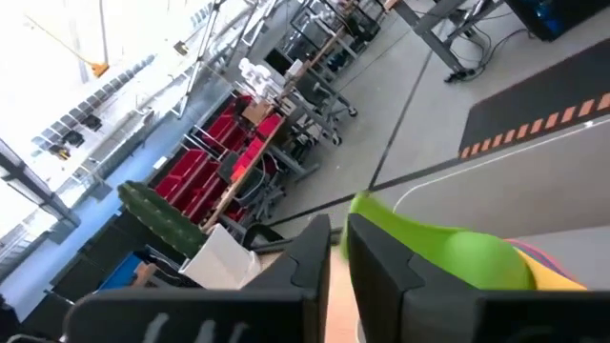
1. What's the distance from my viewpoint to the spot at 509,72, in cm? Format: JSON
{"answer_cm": 187.9}
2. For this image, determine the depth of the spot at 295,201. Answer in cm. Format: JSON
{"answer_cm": 371.8}
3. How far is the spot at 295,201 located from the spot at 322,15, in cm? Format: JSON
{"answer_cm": 341.3}
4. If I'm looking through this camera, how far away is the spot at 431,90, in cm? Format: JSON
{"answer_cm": 263.0}
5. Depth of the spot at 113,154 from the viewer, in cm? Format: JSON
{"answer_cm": 440.9}
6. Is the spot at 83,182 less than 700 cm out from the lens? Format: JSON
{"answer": true}
